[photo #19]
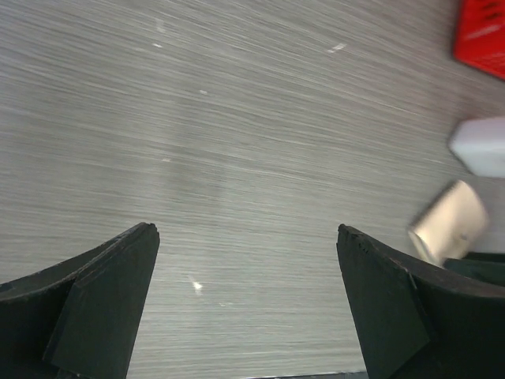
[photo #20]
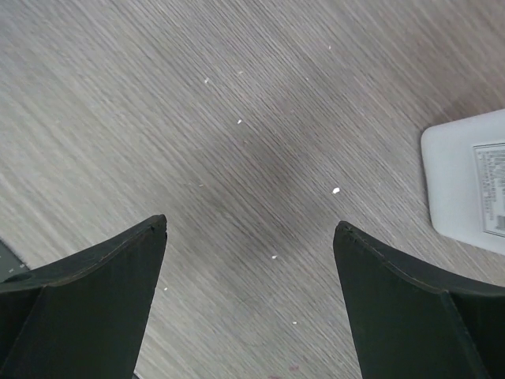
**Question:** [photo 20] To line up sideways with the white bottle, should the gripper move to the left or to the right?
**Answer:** Right

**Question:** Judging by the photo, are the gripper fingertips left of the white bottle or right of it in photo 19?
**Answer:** Left

